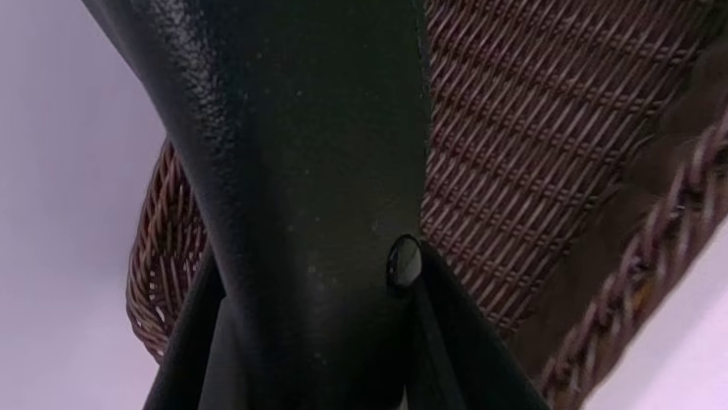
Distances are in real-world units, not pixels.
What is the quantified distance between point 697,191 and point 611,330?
44 mm

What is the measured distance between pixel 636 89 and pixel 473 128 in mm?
67

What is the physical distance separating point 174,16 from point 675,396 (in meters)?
0.28

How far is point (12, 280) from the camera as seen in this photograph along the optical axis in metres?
0.28

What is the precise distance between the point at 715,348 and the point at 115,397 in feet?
1.01

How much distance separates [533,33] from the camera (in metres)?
0.30

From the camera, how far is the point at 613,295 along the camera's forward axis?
0.626 ft

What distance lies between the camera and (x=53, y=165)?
0.902 feet

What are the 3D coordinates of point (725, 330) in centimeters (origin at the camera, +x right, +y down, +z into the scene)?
(14.1, 5.0, 26.6)

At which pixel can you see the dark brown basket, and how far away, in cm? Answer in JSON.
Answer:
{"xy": [528, 106], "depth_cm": 30.1}

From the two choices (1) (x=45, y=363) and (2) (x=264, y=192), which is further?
(1) (x=45, y=363)

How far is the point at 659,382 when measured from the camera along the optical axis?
27.7 centimetres

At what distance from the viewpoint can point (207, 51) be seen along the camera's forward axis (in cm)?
6.3

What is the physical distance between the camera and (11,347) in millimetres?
296

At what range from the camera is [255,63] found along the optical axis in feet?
0.21

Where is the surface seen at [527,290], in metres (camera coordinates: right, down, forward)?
(0.072, 0.039, 0.292)

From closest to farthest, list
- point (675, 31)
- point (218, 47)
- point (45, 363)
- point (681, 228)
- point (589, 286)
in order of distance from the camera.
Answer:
point (218, 47) → point (681, 228) → point (589, 286) → point (675, 31) → point (45, 363)

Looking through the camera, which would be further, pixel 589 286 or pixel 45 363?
pixel 45 363

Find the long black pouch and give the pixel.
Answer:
(283,106)
